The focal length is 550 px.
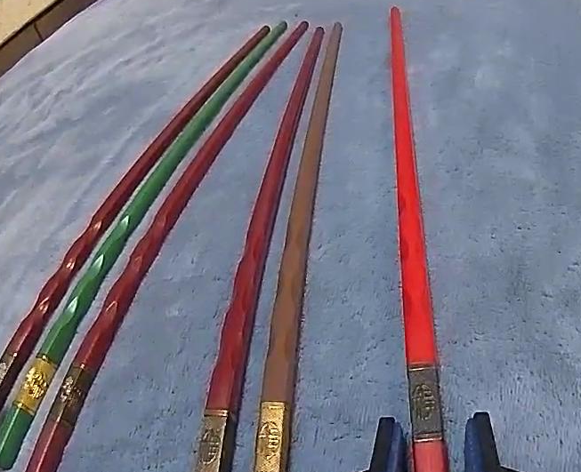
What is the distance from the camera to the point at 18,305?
0.649ft

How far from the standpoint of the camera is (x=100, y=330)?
0.546 ft

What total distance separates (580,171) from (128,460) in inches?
6.23

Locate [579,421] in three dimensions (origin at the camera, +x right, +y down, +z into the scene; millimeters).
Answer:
(63, 41, 105)

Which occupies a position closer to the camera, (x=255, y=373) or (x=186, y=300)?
(x=255, y=373)

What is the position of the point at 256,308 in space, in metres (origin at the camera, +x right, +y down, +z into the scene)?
(-0.010, 0.020, 0.157)

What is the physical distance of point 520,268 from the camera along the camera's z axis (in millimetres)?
137

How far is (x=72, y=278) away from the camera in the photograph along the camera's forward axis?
0.195 metres

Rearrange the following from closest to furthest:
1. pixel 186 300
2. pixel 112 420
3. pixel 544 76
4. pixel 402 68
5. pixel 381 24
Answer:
pixel 112 420, pixel 186 300, pixel 544 76, pixel 402 68, pixel 381 24

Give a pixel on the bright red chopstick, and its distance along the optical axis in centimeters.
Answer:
(411, 236), 15.4 centimeters

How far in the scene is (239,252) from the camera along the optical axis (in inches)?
6.88

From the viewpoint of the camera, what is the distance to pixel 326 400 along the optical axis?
0.429ft

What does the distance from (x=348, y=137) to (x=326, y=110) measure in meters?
0.021

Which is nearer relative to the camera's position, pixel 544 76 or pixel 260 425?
pixel 260 425

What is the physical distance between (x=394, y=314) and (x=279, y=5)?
23.0 centimetres

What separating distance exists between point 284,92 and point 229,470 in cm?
15.9

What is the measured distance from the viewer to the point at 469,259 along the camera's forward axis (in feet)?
0.475

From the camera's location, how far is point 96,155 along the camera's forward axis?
9.82 inches
